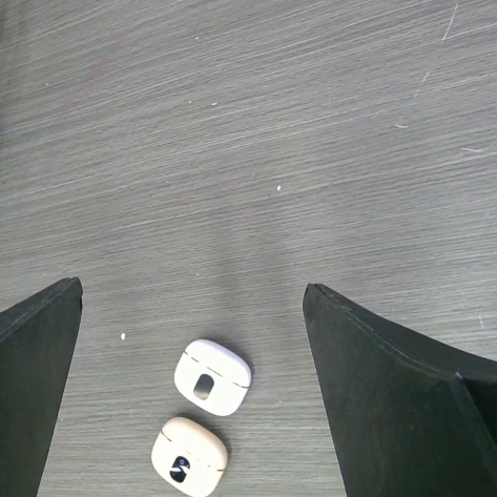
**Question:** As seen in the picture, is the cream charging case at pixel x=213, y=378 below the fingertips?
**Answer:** Yes

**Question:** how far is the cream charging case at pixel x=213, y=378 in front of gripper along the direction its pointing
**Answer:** 30 mm

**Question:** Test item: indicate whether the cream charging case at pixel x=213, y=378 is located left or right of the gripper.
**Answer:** Right

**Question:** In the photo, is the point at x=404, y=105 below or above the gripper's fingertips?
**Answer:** Above

